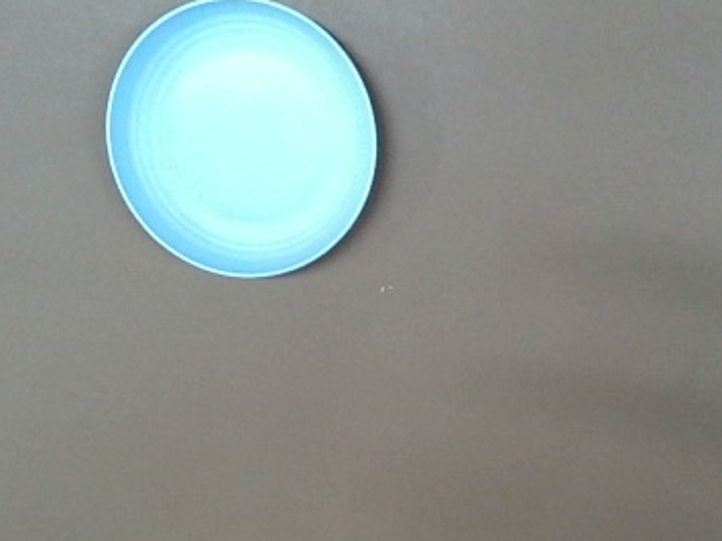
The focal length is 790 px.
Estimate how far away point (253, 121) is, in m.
0.58
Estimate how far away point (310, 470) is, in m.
0.66
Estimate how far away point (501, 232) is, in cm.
60.1
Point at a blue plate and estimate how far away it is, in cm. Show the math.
Position in the image: (238, 118)
Endpoints: (106, 136), (375, 136)
Size in the image = 375 − 106 = 269 px
Physical size ≈ 19.7 cm
Depth = focal length × physical size ÷ size in the image = 790 × 19.7 ÷ 269 = 57.9 cm
